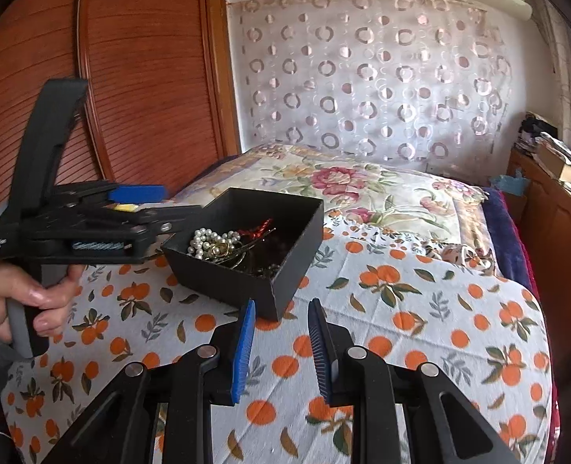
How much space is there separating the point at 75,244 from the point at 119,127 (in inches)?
36.27

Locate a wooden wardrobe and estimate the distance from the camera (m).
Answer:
(145, 80), 0.748 m

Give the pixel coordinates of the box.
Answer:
(244, 272)

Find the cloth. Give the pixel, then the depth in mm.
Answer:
(401, 335), 179 mm

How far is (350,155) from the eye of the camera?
77.28 inches

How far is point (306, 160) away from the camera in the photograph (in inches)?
50.42

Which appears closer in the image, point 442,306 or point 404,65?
point 442,306

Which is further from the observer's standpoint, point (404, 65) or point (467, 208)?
point (404, 65)

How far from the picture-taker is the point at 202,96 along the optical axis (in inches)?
42.60

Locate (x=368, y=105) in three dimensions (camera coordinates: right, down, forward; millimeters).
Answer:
(661, -1012, 1656)

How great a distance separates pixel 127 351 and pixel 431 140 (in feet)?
6.888

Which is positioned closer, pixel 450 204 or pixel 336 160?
pixel 450 204

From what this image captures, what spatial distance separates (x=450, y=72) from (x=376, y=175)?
1.219 meters

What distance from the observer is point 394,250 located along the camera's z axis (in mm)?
267

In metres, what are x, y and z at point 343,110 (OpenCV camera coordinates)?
(0.474, -0.998, 1.768)

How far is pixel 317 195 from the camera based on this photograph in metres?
0.986

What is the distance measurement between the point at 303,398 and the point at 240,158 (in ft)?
4.206

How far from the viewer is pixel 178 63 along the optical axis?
863mm

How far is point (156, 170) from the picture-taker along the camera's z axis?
3.118ft

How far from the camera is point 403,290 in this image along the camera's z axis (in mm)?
219
